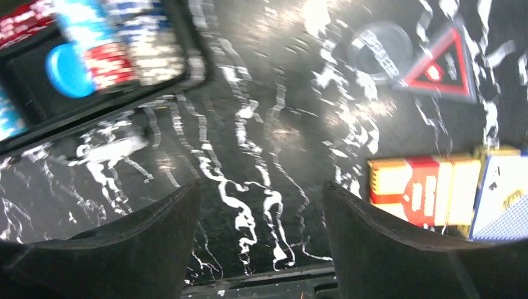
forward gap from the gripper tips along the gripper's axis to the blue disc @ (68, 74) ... 14.6 cm
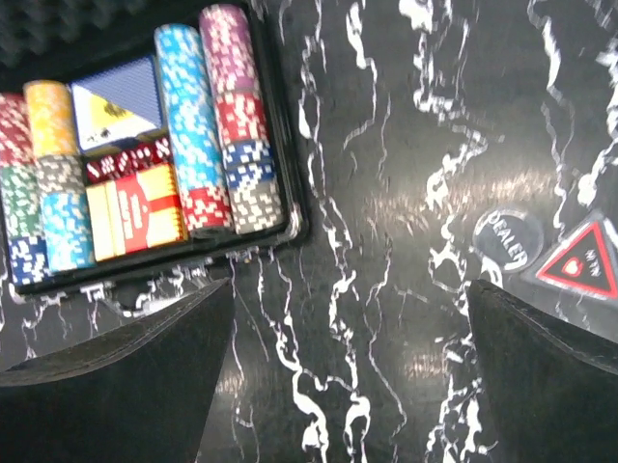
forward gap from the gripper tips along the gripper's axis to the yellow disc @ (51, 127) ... 23.2 cm
